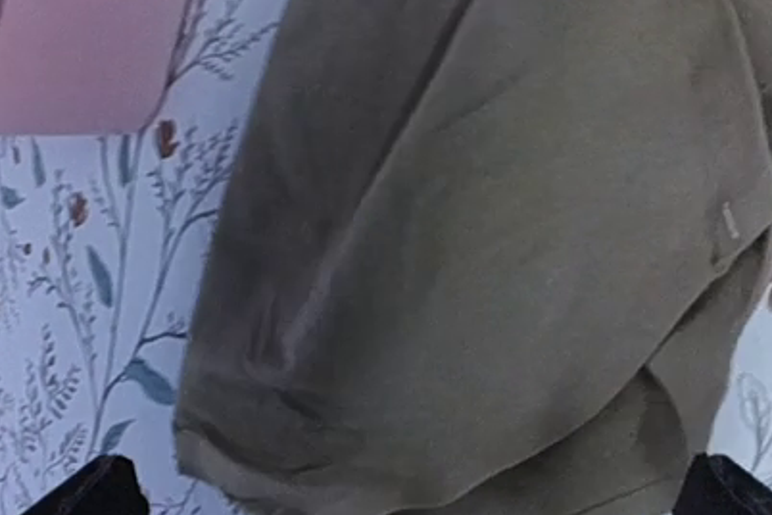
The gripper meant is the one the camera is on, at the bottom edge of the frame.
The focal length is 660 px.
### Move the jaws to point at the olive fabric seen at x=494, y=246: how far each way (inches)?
0.8 in right and 0.2 in up.

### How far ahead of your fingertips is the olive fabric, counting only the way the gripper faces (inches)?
Close to 2.7 in.

